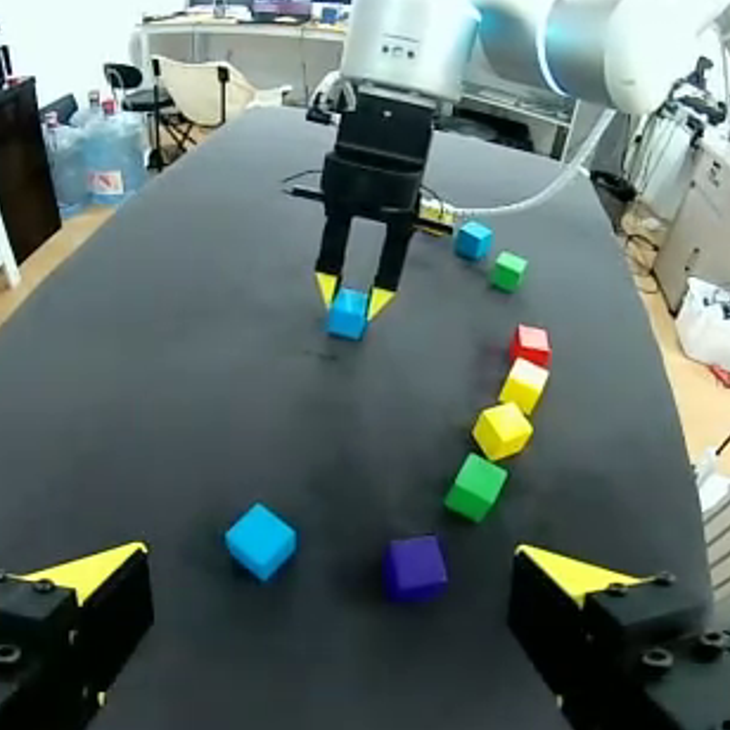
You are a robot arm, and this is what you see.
### Looking at the blue cube near (x=261, y=539), how wide is it? Reply in plain English.
A gripper closing on the blue cube near (x=261, y=539) needs an opening of about 1.4 inches.

### the blue cube near (x=261, y=539) or the yellow cube near (x=503, y=430) nearer to camera
Reply in plain English.
Between the blue cube near (x=261, y=539) and the yellow cube near (x=503, y=430), the one that comes first in depth is the blue cube.

### Distance from the blue cube near (x=261, y=539) to the purple cube near (x=413, y=560)? Reply in plain English.
distance from the purple cube near (x=413, y=560) to the blue cube near (x=261, y=539) is roughly 3.6 inches

